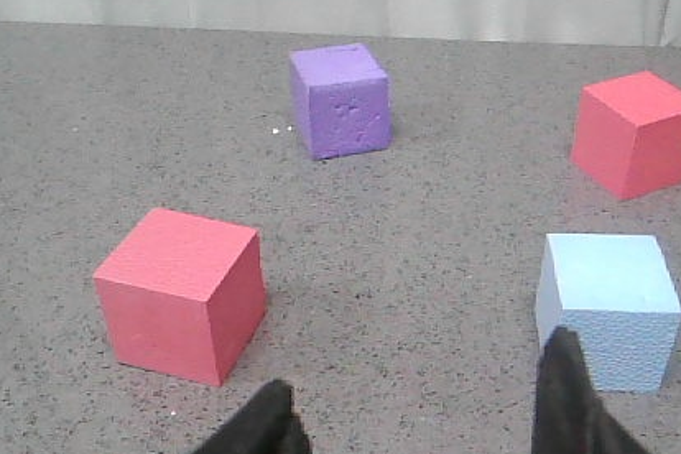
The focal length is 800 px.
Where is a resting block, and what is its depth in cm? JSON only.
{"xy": [180, 287], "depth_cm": 39.1}
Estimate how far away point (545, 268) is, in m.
0.442
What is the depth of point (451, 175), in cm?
58.9
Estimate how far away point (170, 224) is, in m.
0.428
